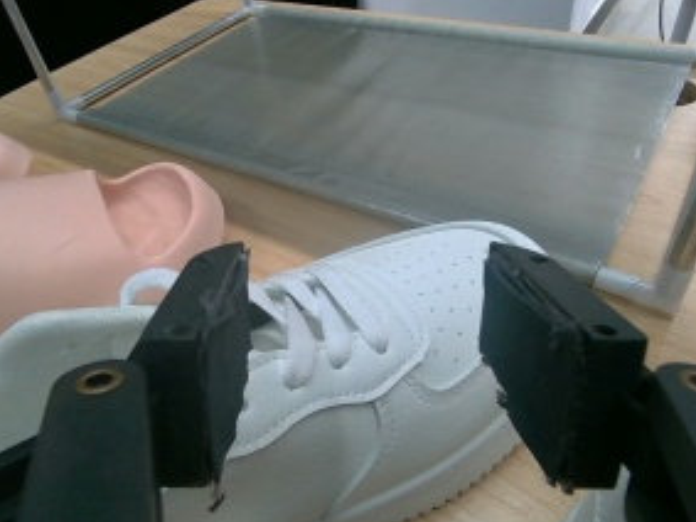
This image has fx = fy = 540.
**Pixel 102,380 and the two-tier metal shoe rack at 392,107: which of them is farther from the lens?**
the two-tier metal shoe rack at 392,107

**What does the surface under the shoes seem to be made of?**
It seems to be made of light-coloured wood.

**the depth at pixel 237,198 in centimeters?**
34.5 centimetres

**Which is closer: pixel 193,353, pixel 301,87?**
pixel 193,353

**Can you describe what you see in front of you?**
A white lace-up sneaker sits between two black gripper fingers, with pink footwear to the left and a metal-framed rack with a grey sheet behind it.

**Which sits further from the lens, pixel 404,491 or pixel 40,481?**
pixel 404,491

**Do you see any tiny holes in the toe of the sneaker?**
Yes, it has small perforations.

